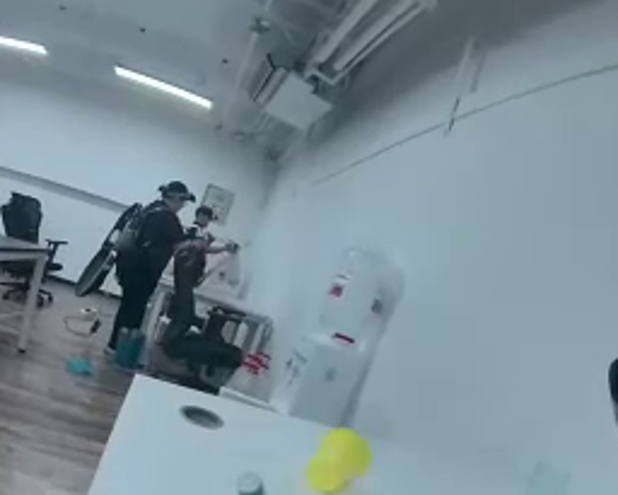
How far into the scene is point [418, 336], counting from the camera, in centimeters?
143.2 centimeters
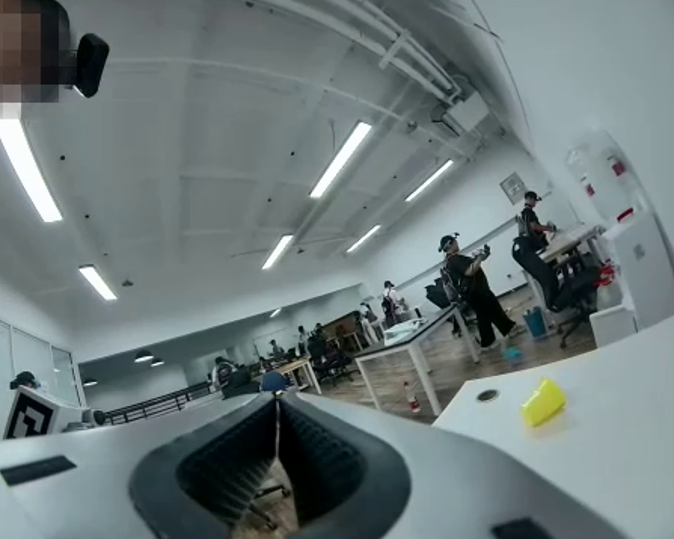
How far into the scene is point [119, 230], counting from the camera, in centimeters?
243.7 centimeters
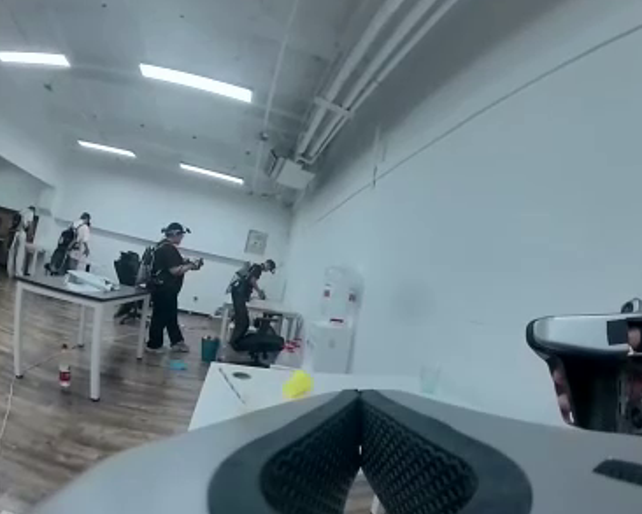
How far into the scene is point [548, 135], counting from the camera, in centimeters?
78.9 centimeters
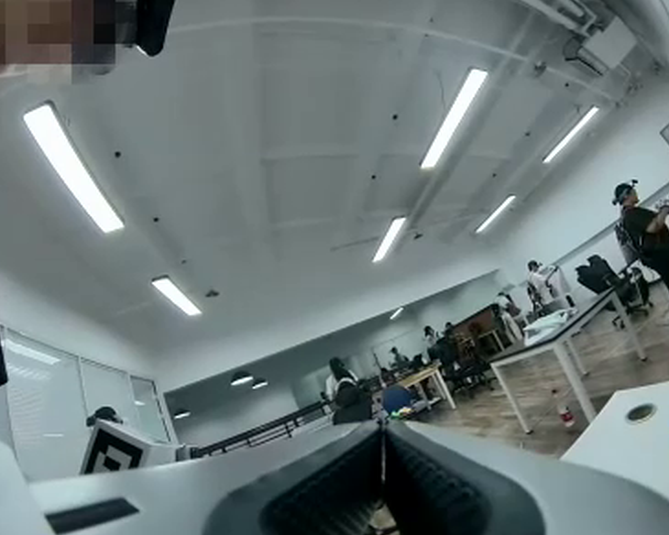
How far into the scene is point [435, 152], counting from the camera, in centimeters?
264.6 centimeters
